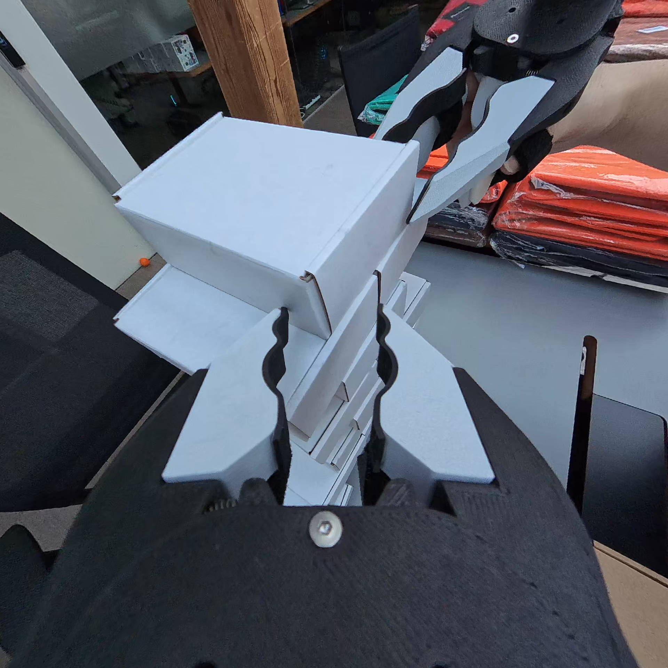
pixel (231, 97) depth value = 90 cm
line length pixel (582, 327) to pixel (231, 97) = 115 cm
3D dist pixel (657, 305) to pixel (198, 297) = 79 cm
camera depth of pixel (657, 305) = 53 cm
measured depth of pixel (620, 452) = 42 cm
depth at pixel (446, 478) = 6 cm
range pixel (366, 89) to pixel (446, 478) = 119 cm
